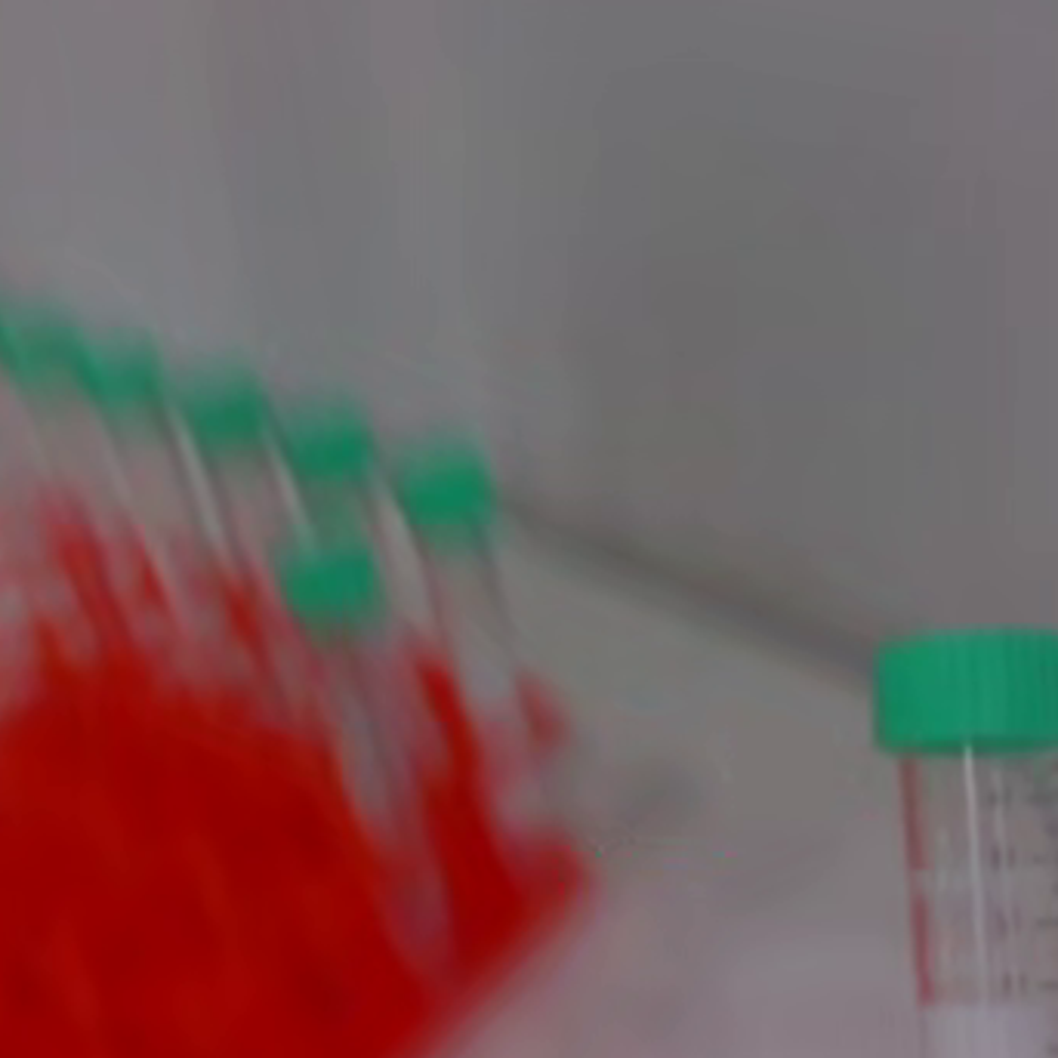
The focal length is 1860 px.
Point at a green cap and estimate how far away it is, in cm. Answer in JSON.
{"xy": [448, 491], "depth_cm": 41.1}
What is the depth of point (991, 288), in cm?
42.9
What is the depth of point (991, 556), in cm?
47.5
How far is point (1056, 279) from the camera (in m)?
0.415
